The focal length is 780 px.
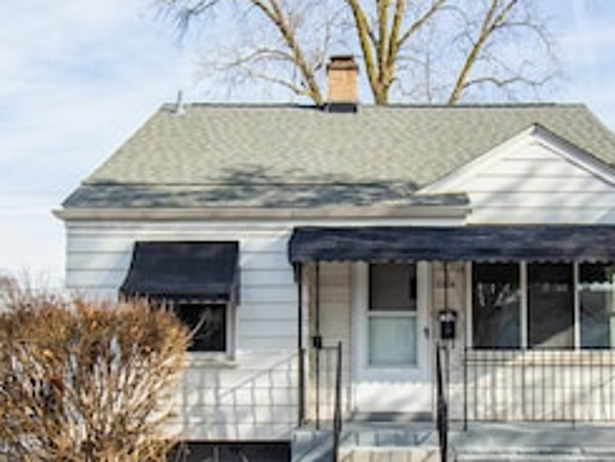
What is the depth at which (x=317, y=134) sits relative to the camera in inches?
495

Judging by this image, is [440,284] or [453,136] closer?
[440,284]

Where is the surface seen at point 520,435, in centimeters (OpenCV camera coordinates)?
(257, 246, 897)

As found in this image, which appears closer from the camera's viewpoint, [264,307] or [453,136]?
[264,307]

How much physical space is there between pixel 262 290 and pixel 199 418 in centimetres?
184

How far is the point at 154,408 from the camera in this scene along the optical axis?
8.37 meters

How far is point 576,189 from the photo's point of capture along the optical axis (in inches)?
399

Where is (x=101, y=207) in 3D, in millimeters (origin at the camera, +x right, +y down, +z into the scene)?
(-2628, -267, 10421)

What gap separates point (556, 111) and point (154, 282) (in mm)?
7450

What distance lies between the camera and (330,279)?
1040 cm

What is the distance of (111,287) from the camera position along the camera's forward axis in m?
10.4

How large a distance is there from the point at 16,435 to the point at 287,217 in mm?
4247

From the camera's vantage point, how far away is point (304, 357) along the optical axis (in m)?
9.95

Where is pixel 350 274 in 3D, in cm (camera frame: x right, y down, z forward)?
(59, 61, 1035)

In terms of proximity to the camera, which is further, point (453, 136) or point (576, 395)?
point (453, 136)

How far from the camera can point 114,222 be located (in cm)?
1051

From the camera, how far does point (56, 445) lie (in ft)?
26.2

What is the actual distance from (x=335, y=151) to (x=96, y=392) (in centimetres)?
552

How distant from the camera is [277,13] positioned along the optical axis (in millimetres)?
22740

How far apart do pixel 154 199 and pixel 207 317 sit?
171 centimetres

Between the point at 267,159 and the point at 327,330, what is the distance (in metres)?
2.88
